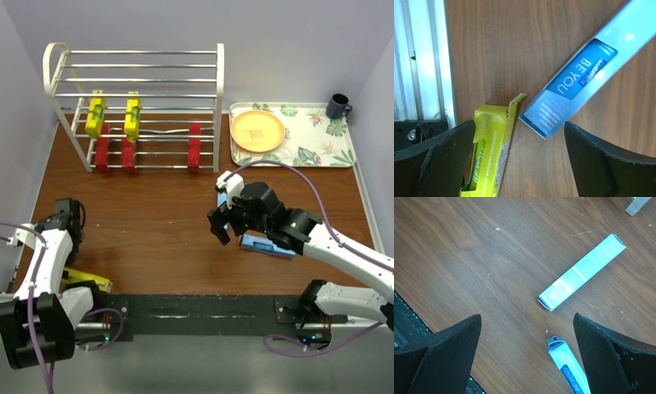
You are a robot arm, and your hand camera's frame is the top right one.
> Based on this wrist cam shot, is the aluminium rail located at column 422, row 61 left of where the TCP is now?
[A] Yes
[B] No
A
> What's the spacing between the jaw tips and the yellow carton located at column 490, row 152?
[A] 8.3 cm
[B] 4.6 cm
B
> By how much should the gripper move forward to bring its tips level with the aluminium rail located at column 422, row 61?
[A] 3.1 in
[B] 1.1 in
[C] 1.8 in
A
